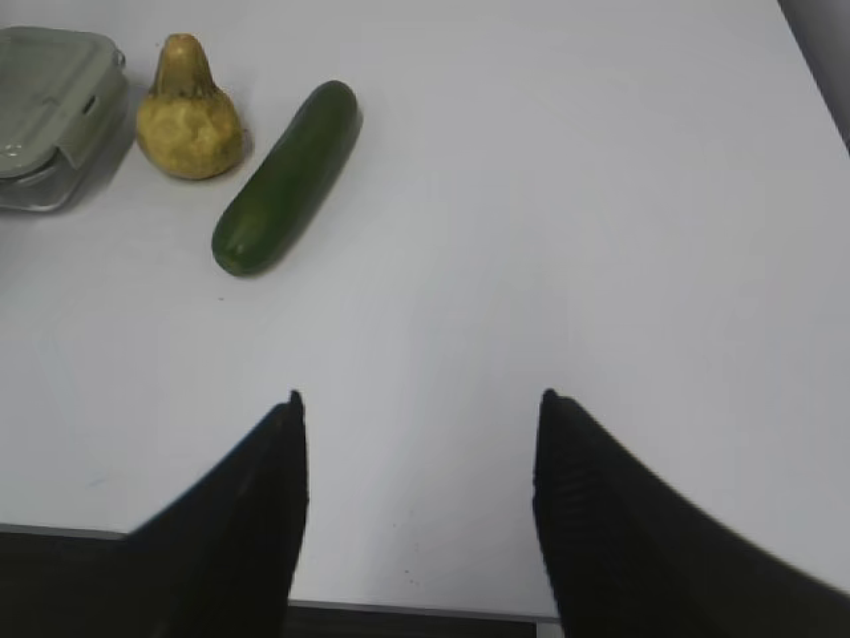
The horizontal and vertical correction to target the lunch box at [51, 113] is 8.8 in to the left and 0.3 in up.
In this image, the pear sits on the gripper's left.
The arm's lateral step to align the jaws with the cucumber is 3.1 in to the left.
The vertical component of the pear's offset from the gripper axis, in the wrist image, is 0.2 in up.
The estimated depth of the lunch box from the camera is 16.1 in.
